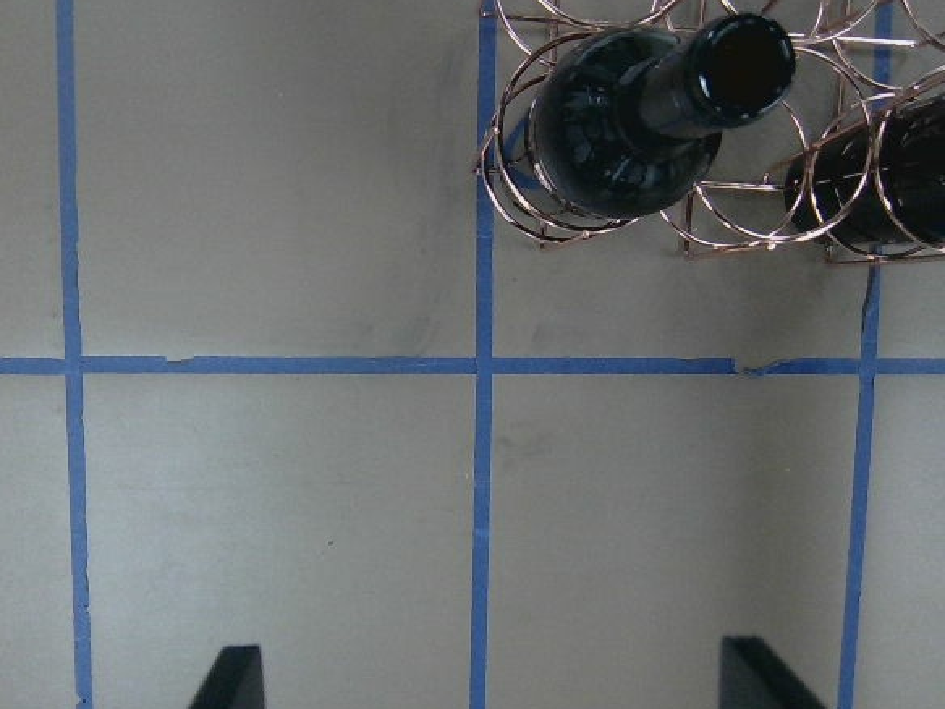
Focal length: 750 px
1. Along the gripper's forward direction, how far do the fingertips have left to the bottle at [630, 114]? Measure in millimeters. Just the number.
95
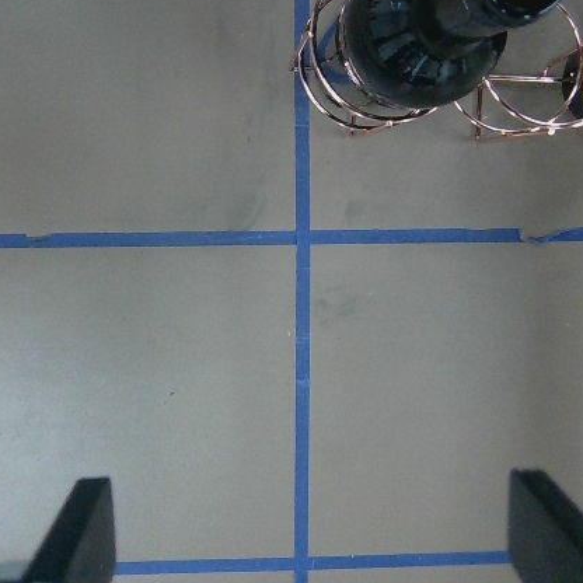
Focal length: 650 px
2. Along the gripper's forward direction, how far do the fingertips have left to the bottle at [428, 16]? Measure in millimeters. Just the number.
93
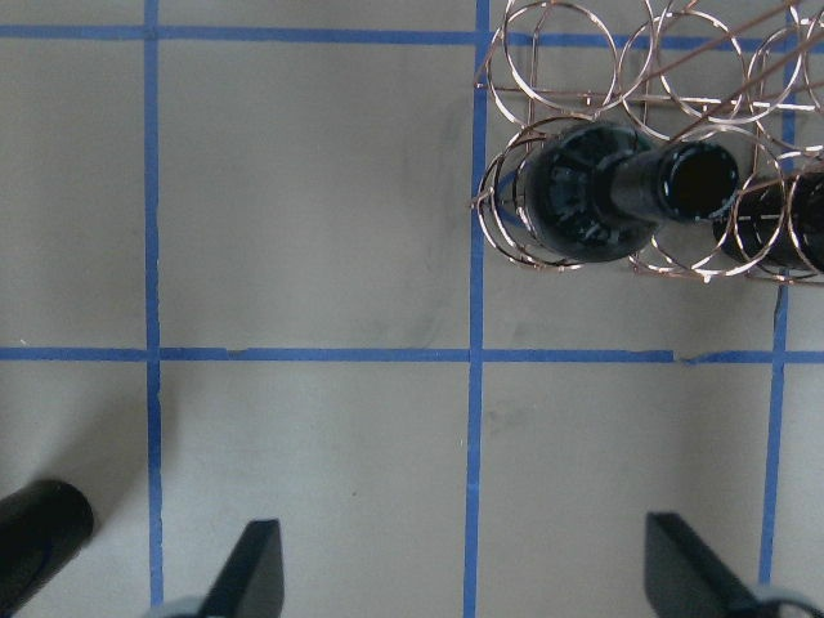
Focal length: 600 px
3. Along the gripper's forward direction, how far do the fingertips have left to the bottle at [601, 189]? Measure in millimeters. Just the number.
100
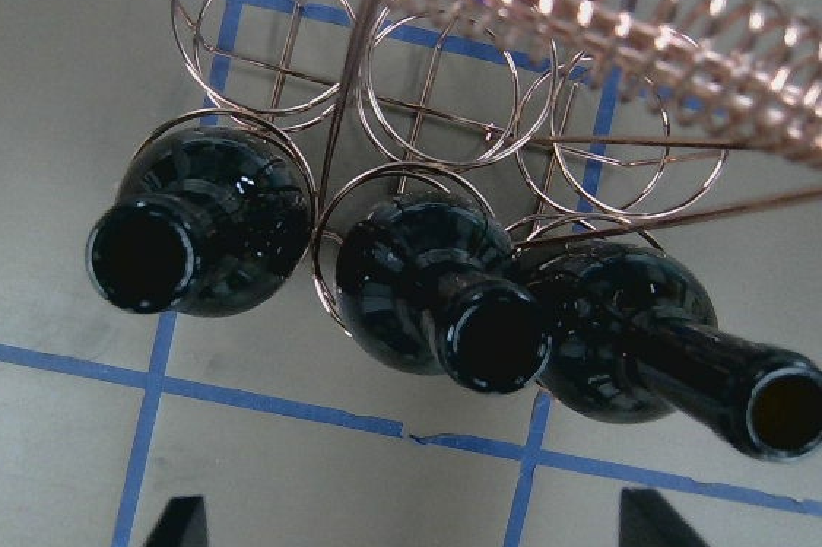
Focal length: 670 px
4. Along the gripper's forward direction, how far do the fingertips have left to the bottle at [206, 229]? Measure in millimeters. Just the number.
13
